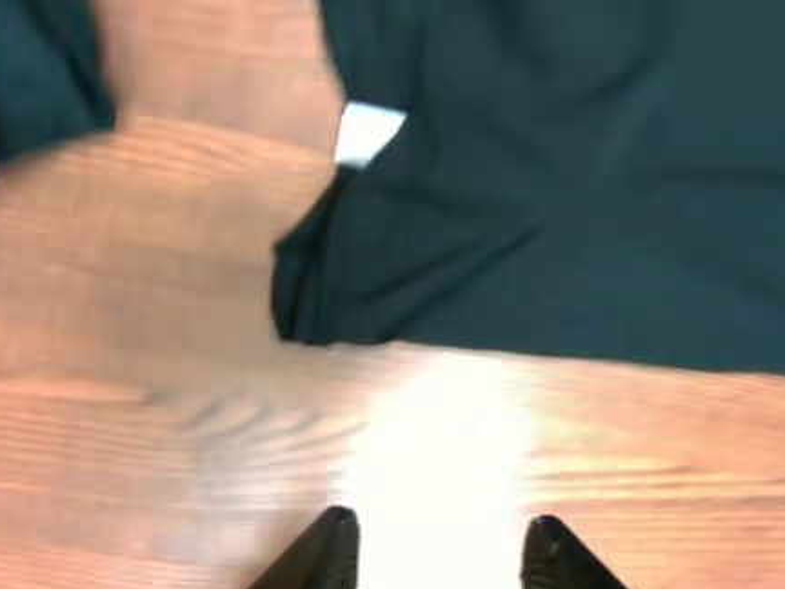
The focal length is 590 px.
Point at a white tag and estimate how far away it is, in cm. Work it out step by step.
Position in the image: (367, 133)
Edges: (363, 165), (375, 106)
Apparent span = sqrt((375 - 363)**2 + (165 - 106)**2) = 60 px
Physical span ~ 3.3 cm
Distance from the camera = focal length * physical span / apparent span = 590 * 3.3 / 60 = 32.5 cm
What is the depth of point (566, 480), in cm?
40.3
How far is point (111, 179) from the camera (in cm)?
33.1
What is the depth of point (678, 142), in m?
0.35
